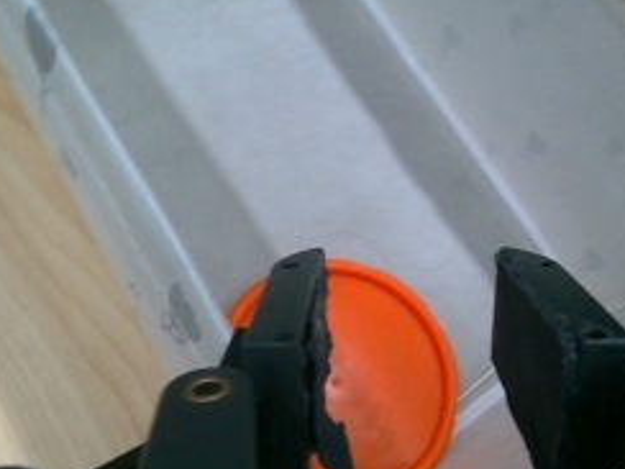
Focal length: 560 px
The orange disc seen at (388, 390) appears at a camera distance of 33.3 cm.
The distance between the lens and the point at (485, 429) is 33.3 cm.
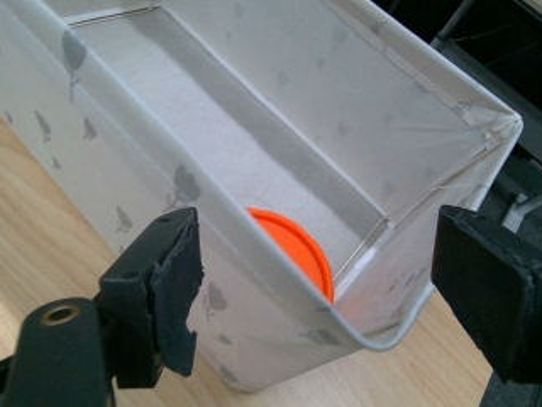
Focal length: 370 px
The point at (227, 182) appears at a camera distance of 41.4 cm.
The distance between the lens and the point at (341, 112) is 43.5 cm.
